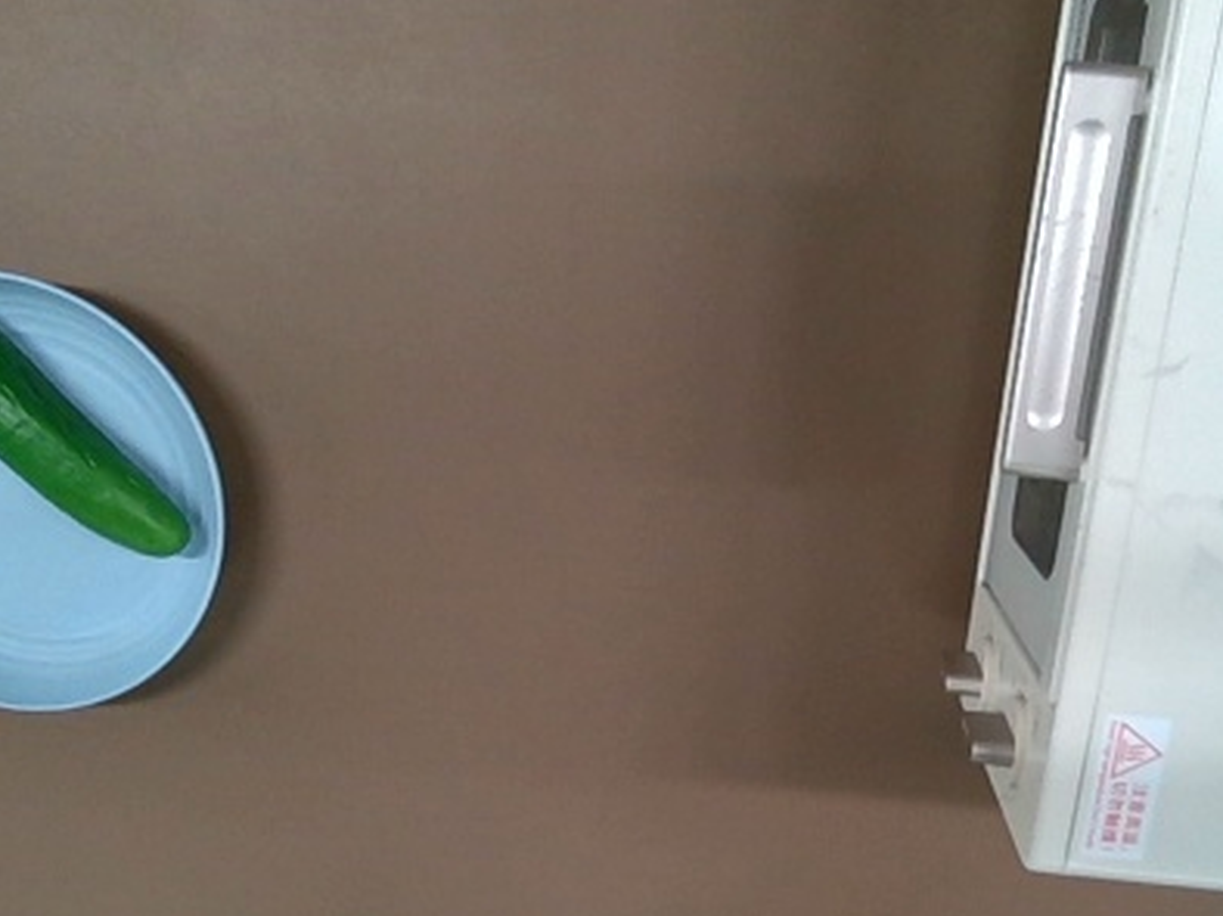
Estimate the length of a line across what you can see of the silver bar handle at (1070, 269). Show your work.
Physical size: about 13.2 cm
Opposite edges: (1035, 474), (1105, 67)
Size in pixels = sqrt((1105 - 1035)^2 + (474 - 67)^2) = 413 px
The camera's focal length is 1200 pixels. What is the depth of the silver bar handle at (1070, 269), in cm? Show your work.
Depth = focal length * physical size / size in pixels = 1200 * 13.2 / 413 = 38.4 cm
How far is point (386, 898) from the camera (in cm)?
67.8
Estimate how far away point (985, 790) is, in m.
0.648
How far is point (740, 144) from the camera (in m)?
0.564
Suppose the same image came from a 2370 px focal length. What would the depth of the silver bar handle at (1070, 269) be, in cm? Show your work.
Depth = focal length * physical size / size in pixels = 2370 * 13.2 / 413 = 75.7 cm
